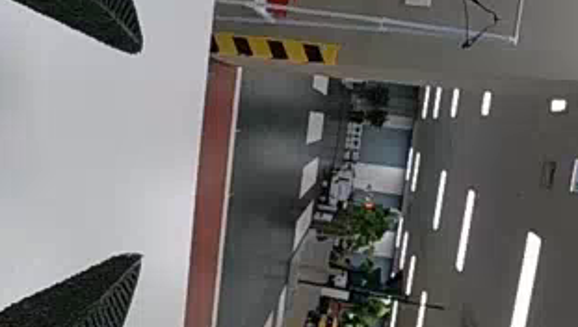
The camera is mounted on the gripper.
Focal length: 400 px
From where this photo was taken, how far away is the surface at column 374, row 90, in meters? 12.997 meters.
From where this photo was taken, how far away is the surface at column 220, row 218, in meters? 3.130 meters.
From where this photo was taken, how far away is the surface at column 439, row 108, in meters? 9.979 meters.
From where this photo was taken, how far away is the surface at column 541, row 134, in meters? 3.957 meters.
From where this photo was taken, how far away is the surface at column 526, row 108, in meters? 4.424 meters.
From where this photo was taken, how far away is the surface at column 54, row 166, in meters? 0.296 meters.
